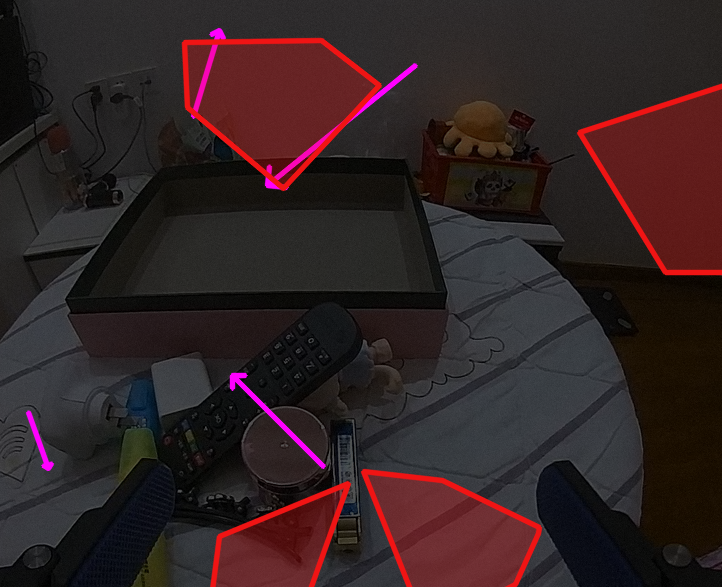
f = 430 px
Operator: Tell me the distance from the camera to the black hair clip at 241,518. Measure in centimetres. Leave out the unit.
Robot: 20.8
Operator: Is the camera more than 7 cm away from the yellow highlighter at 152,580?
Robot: Yes
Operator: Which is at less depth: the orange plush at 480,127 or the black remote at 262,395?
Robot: black remote
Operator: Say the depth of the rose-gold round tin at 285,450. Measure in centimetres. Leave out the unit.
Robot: 20.3
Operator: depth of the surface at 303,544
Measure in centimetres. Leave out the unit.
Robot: 20.5
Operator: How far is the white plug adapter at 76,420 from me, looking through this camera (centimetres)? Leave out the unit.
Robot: 21.6
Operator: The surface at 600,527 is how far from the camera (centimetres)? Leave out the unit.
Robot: 7.0
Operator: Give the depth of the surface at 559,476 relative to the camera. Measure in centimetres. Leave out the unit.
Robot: 9.2
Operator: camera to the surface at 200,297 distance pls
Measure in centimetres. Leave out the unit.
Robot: 27.9
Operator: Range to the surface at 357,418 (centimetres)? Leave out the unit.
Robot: 27.4
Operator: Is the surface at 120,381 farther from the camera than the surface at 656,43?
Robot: No
